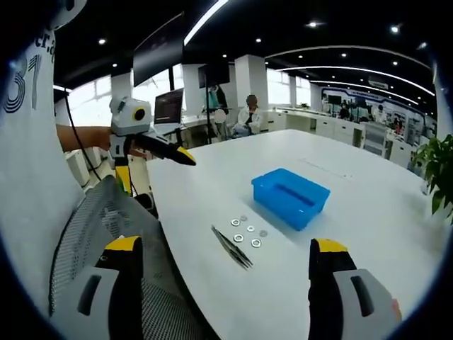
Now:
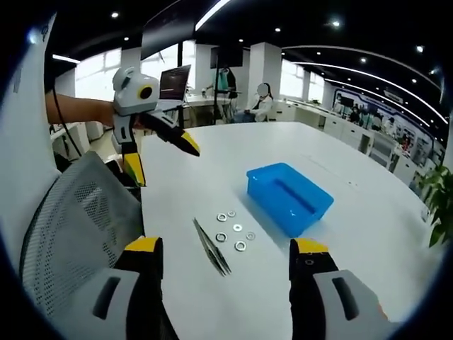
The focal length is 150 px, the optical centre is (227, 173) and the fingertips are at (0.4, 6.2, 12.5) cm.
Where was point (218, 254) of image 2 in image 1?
[239, 252]
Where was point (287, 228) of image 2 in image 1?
[294, 223]
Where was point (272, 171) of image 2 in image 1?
[272, 176]
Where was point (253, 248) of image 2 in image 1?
[267, 244]
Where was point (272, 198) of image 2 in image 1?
[277, 199]
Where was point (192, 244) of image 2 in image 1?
[214, 246]
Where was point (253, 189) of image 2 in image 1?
[258, 195]
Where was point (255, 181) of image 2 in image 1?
[259, 188]
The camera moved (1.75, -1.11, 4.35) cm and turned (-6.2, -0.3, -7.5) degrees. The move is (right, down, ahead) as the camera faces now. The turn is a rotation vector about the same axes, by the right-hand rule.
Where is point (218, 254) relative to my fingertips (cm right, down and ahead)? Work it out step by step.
Match in image 1: (239, 252)
Lens distortion: large, but it mostly cancels out here
Without the rotation = (239, 252) rotated by (6.2, 0.3, 7.5) degrees = (230, 233)
Disparity in y = 233 - 254 = -21 px
Pixels from centre = 233 - 173 = 60 px
Depth = (focal length * move down - pixels from centre * move ahead) / disparity = (150 * (-1.11) - 60 * 4.35) / (-21) = (-166.5 - 261) / (-21) = -427.5 / (-21) = 20.4 cm
Right of the camera ≈ -1.3 cm
Down from the camera ≈ 12.4 cm
Offset = (right, down, depth) - fingertips = (-1.3, 12.4, 20.4) - (0.4, 6.2, 12.5) = (-1.7, 6.2, 7.9) cm
Between the fingers? no
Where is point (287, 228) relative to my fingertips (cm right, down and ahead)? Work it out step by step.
Match in image 1: (294, 223)
Lens distortion: large, but it mostly cancels out here
Without the rotation = (294, 223) rotated by (6.2, 0.3, 7.5) degrees = (287, 214)
Disparity in y = 214 - 228 = -14 px
Pixels from centre = 214 - 173 = 41 px
Depth = (focal length * move down - pixels from centre * move ahead) / disparity = (150 * (-1.11) - 41 * 4.35) / (-14) = (-166.5 - 178.35) / (-14) = -344.85 / (-14) = 24.6 cm
Right of the camera ≈ 11.0 cm
Down from the camera ≈ 10.1 cm
Offset = (right, down, depth) - fingertips = (11.0, 10.1, 24.6) - (0.4, 6.2, 12.5) = (10.6, 3.9, 12.1) cm
Between the fingers? no
